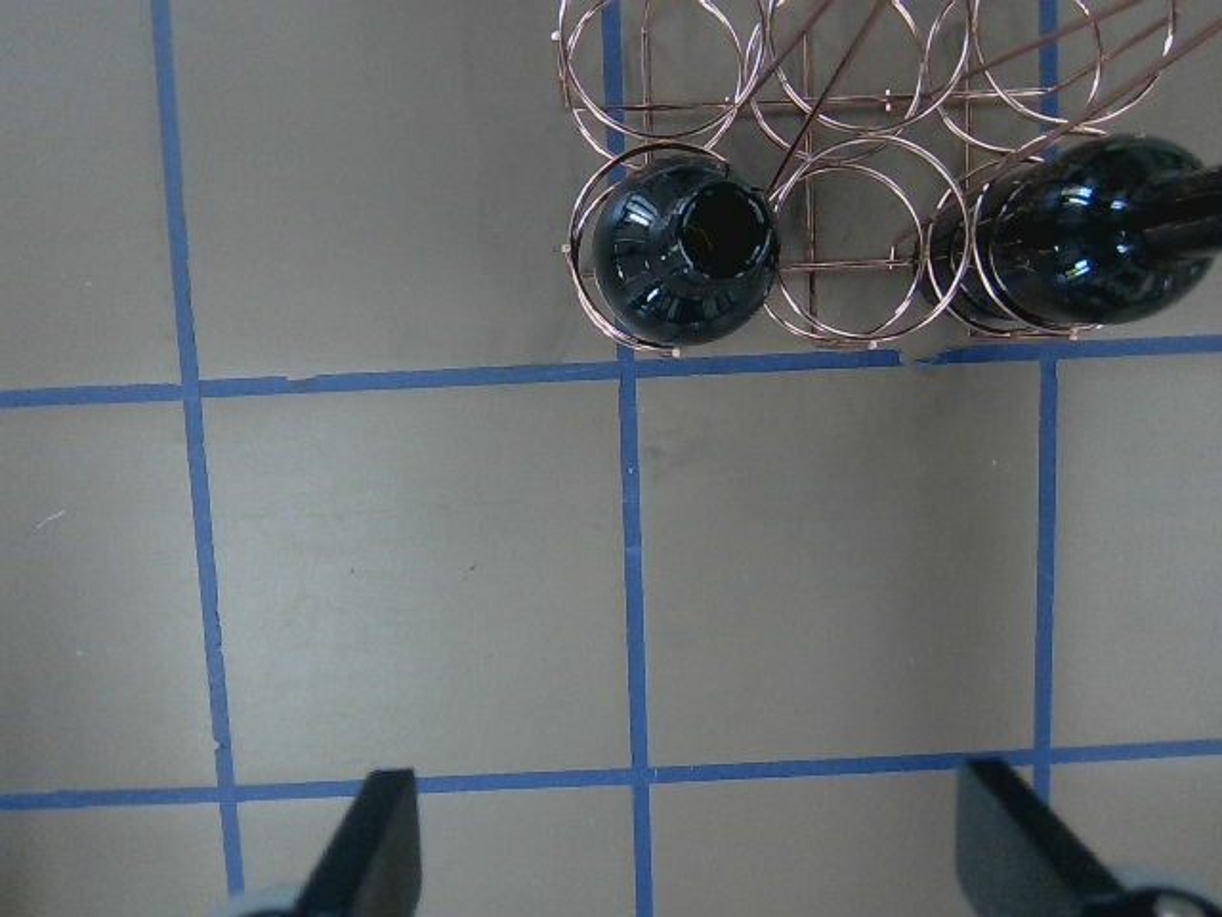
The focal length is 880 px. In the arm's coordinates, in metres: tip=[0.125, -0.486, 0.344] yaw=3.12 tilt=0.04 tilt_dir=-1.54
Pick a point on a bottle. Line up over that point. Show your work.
Bottle: pixel (1100, 234)
Spot straight below the gripper: (640, 526)
Error right in the image ≈ 0.164 m
Error up in the image ≈ 0.128 m
Image right, in the arm's axes = (cos(yaw), sin(yaw)) = (cos(3.12), sin(3.12)) = (-1.000, 0.022)
Image up, in the arm's axes = (-sin(yaw), cos(yaw)) = (-0.022, -1.000)
Move = error right * image right + error up * image up = 0.164 * (-1.000, 0.022) + 0.128 * (-0.022, -1.000) = (-0.167, -0.124) m
Goal = tip + move = (0.125, -0.486) + (-0.167, -0.124) = (-0.042, -0.610) m
Length of the move = sqrt((-0.167)^2 + (-0.124)^2) = 0.208 m
Lined up before the move (within 0.02 m)? 0.208 >= 0.02, so no
